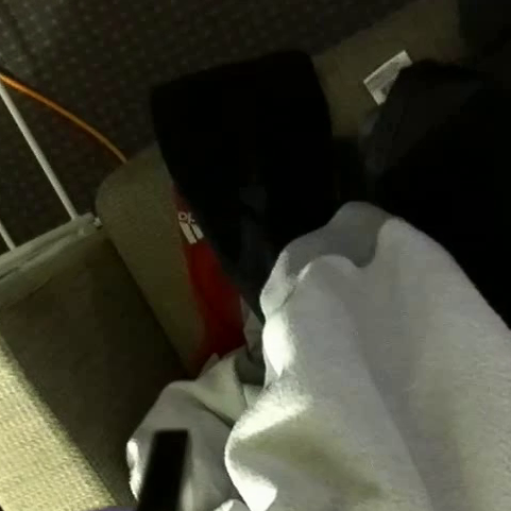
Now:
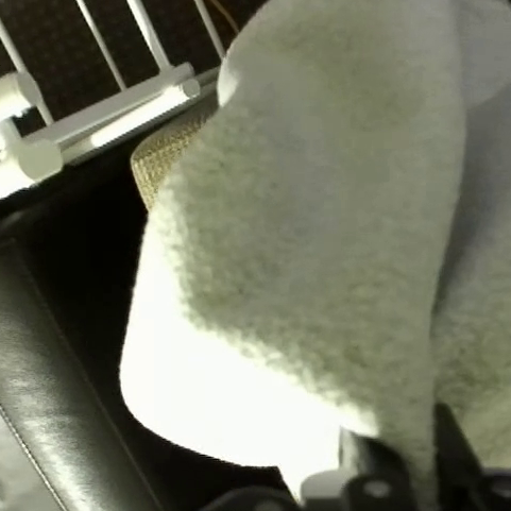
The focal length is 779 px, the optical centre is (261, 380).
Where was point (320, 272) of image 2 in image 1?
out of view
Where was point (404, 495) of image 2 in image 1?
on the gripper
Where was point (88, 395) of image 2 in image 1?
out of view
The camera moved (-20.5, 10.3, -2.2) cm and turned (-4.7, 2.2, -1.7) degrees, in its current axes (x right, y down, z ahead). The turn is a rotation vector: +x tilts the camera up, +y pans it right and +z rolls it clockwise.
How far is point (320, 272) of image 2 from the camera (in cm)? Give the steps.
In image 1: out of view, so can't triangulate
Estimated depth ≈ 15.9 cm
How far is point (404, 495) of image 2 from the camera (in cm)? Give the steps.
In image 1: it moves with the camera, so can't triangulate
Estimated depth ≈ 12.8 cm
